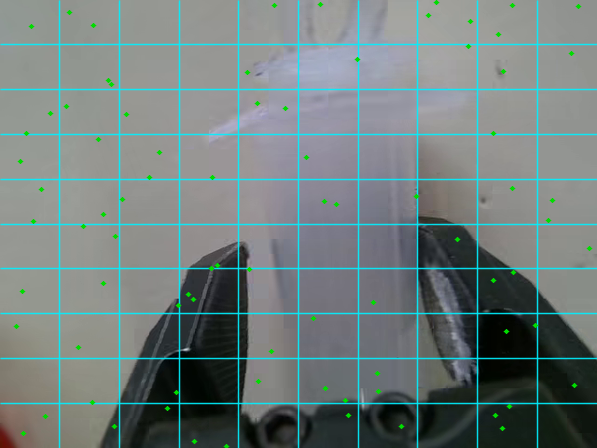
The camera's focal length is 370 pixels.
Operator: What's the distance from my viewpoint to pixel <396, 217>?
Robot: Approximately 8.1 centimetres.
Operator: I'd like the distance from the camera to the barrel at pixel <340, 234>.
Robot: Approximately 8.3 centimetres.
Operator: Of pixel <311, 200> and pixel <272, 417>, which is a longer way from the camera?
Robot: Pixel <311, 200>.
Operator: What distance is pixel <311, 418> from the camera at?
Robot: Approximately 6.3 centimetres.
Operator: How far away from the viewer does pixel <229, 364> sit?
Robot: Approximately 7.5 centimetres.
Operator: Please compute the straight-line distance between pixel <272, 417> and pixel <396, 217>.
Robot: Approximately 4.7 centimetres.
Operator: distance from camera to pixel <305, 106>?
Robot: Approximately 8.1 centimetres.
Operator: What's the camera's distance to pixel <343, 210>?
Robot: Approximately 8.1 centimetres.
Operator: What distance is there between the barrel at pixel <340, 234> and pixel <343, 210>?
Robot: Approximately 0.6 centimetres.
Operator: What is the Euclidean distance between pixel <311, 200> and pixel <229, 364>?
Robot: Approximately 3.9 centimetres.
